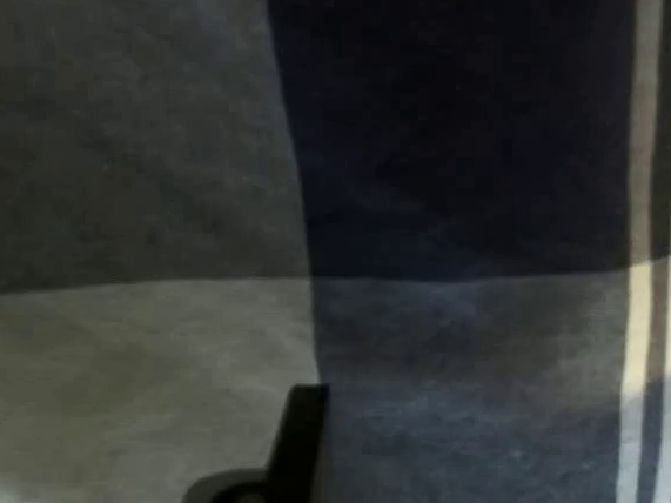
(1) Of the two, the surface at (336, 89) and the surface at (666, 314), which is closest to the camera?
Solution: The surface at (336, 89).
(2) What's the depth of the surface at (327, 47) in this frame?
Solution: ~13.9 centimeters.
(3) Distance of the surface at (552, 229) from the lens?
Solution: ~15.4 centimeters.
(4) Estimate the true distance between the surface at (169, 467) and the surface at (371, 442).
Solution: ~3.8 centimeters.
